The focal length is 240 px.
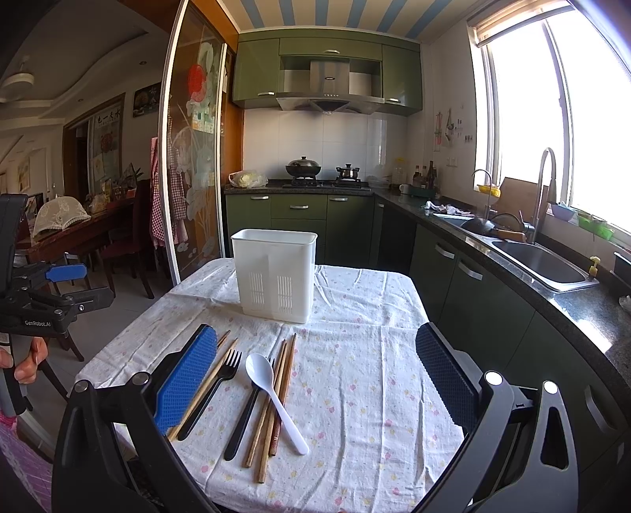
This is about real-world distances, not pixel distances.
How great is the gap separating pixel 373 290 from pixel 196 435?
473 mm

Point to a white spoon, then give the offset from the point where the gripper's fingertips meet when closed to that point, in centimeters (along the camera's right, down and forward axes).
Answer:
(274, 397), offset (-5.0, 13.4, 13.9)

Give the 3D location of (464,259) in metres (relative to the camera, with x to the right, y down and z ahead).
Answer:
(0.504, -0.003, 0.699)

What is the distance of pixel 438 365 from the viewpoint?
0.082 m

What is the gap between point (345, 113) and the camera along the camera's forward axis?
2160 mm

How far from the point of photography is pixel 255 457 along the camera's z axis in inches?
7.70

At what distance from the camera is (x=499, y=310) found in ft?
1.655

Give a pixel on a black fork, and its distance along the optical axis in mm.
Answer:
[211, 389], 279 mm

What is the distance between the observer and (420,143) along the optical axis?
1964mm

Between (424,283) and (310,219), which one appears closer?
(424,283)

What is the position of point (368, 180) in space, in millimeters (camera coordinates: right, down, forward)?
(568, -830, 2372)

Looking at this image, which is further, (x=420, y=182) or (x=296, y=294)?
(x=420, y=182)

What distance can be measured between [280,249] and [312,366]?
0.622ft

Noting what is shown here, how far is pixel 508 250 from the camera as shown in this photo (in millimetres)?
710

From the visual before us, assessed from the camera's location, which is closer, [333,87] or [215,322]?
[215,322]

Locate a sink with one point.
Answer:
(548,263)

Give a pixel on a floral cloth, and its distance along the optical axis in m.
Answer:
[363, 355], 0.362 m

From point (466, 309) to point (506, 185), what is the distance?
89.6 cm

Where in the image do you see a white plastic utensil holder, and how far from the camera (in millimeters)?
(275, 273), 405 millimeters

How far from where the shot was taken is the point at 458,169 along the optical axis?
1495 millimetres

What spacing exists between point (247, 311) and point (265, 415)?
233 millimetres

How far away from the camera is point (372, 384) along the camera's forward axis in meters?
0.305
